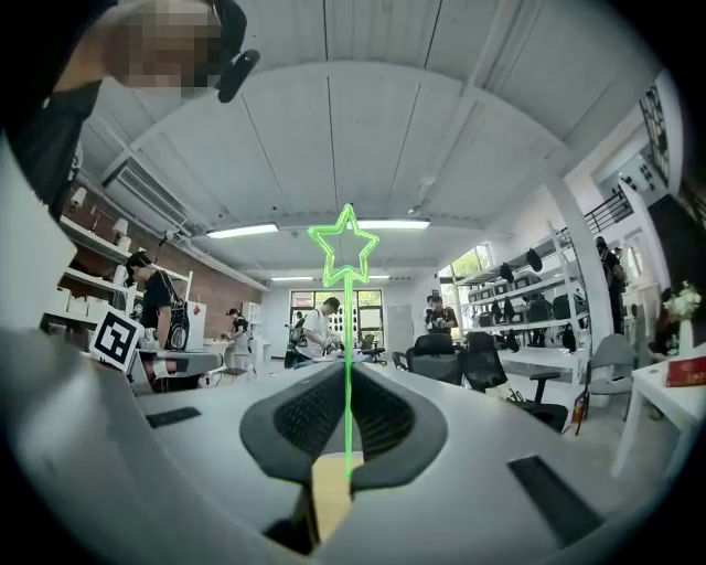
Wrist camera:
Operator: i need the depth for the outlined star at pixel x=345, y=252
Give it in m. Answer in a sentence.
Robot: It's about 3.92m away.
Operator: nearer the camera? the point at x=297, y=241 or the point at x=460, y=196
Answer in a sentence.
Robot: The point at x=460, y=196 is in front.
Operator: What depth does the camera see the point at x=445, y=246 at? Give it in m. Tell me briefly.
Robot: Roughly 3.64m from the viewpoint.
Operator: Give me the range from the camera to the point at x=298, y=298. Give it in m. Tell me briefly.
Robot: 5.77m from the camera.
